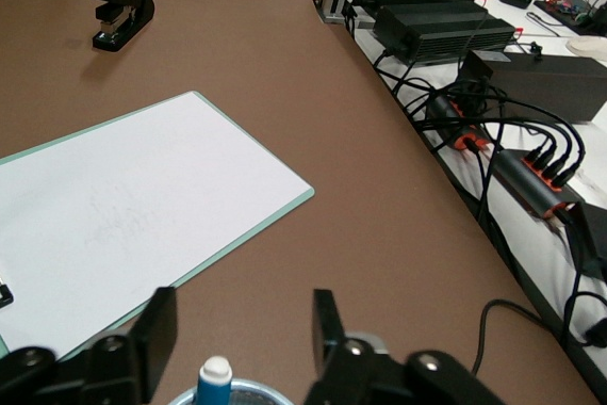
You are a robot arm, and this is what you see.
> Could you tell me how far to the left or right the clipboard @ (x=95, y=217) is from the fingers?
150 mm to the left
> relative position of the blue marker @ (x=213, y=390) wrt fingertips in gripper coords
15 mm to the left, 40 mm down, 7 mm forward
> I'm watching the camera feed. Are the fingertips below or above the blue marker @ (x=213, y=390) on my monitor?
above
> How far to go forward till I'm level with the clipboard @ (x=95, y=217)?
about 212 mm
